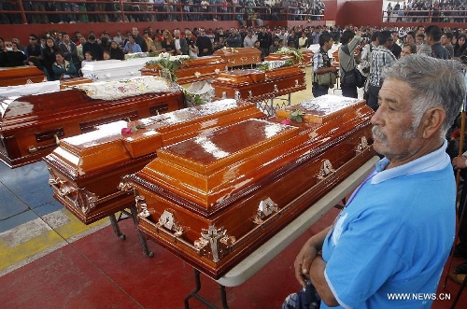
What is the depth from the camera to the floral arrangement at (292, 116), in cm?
223.2
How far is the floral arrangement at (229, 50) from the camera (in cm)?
802.3
